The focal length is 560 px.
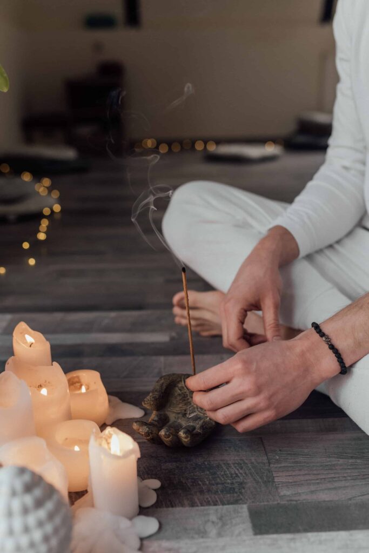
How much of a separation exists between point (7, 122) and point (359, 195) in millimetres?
4093

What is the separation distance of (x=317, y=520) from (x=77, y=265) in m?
1.45

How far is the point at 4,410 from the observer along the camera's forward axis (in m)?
0.81

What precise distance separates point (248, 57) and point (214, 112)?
2.09 ft

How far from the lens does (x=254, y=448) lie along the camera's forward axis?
3.26 ft

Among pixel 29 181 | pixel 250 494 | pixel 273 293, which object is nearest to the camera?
pixel 250 494

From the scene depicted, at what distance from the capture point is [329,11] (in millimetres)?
5566

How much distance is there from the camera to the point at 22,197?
9.18 ft

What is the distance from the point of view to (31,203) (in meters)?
2.77

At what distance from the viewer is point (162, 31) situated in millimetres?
5598

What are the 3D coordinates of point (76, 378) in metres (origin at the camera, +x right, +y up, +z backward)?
(-0.20, -0.19, -1.05)

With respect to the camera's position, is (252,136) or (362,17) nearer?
(362,17)

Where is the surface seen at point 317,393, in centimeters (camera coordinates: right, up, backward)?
(28, -25, -117)

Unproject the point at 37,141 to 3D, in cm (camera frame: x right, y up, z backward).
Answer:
(-138, 127, -526)

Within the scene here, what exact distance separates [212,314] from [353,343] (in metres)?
0.54

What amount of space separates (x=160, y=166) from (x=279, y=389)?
368cm

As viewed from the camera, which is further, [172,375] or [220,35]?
[220,35]

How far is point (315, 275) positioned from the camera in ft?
3.89

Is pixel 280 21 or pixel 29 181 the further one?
pixel 280 21

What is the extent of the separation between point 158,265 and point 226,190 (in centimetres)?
64

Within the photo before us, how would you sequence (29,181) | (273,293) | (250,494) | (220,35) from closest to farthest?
(250,494) < (273,293) < (29,181) < (220,35)

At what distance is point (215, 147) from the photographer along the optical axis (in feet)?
18.0

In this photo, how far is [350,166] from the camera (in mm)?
1280
